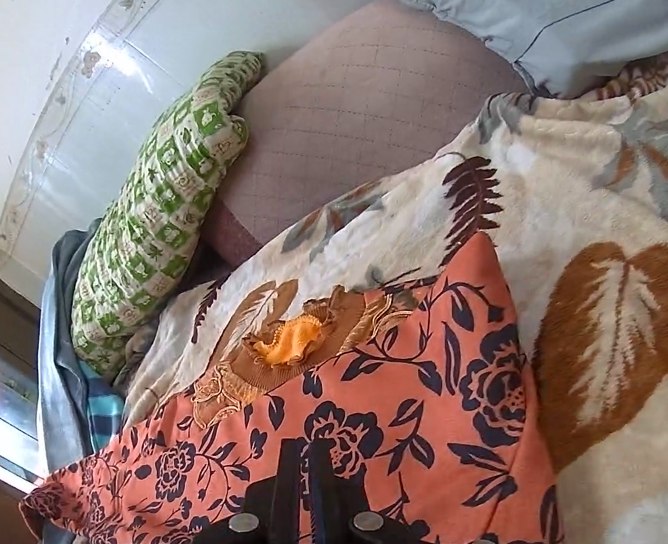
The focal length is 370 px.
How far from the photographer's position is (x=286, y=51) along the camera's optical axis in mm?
665

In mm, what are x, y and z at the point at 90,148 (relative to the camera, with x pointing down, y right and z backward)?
(-353, -601, -775)

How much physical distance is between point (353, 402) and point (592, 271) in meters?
0.19

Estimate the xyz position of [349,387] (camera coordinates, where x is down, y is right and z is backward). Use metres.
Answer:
(0.080, 0.012, -0.252)

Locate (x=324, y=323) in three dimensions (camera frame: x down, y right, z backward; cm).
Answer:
(4.5, -0.8, -32.0)

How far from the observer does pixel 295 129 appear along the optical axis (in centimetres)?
47.9

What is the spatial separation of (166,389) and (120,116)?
665 millimetres

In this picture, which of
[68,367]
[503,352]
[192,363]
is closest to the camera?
[503,352]

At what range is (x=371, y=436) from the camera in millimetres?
216

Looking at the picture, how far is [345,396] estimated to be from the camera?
25.0cm

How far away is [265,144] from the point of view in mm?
494

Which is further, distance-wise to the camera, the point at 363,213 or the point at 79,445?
the point at 79,445

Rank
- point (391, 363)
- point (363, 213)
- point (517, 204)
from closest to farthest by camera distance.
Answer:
point (391, 363) < point (517, 204) < point (363, 213)

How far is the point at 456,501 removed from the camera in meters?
0.15

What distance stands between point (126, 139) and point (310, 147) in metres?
0.57

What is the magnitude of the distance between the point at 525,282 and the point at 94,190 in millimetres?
1019

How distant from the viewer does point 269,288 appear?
18.74 inches

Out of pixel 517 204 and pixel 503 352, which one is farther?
pixel 517 204

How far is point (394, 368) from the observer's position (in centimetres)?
24.2

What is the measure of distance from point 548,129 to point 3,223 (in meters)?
1.41

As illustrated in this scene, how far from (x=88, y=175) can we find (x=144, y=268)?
556 mm

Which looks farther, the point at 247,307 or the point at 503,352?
the point at 247,307

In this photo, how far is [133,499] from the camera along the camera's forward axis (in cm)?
31.8
